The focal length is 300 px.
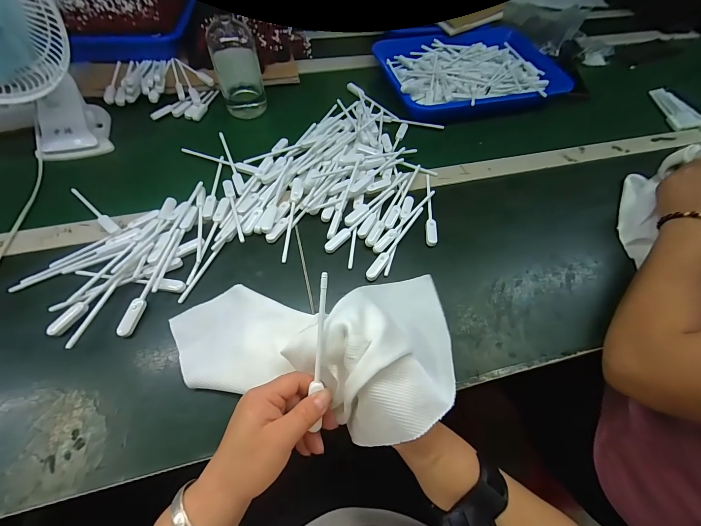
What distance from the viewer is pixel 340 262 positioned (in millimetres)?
415

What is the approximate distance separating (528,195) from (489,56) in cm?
41.8

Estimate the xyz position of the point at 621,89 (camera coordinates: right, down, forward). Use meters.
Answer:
(0.667, -0.426, 0.742)

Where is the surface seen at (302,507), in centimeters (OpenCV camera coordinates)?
(-6.7, 33.6, 41.5)

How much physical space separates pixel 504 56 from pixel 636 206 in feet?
1.44

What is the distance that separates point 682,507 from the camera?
374mm

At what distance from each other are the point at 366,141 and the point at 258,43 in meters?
0.35

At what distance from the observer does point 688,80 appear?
2.448 ft

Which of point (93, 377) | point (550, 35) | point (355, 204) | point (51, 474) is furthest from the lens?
point (550, 35)

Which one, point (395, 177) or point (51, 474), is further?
point (395, 177)

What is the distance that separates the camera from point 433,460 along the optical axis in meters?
0.27

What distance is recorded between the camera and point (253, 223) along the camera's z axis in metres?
0.43

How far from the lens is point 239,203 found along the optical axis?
45.1cm

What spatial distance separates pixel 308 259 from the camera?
1.367 feet

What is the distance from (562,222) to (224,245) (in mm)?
505

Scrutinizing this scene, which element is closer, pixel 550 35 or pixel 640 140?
pixel 640 140

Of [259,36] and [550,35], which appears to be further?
[550,35]

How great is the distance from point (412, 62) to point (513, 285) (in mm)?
542

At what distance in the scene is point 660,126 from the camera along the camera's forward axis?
633mm

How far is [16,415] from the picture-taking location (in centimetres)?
30.5

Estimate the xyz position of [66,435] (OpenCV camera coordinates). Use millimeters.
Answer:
(-280, 170, 297)

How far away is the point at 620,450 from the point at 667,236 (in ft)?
1.03

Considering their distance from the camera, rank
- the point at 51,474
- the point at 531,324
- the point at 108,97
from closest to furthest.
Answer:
1. the point at 51,474
2. the point at 531,324
3. the point at 108,97
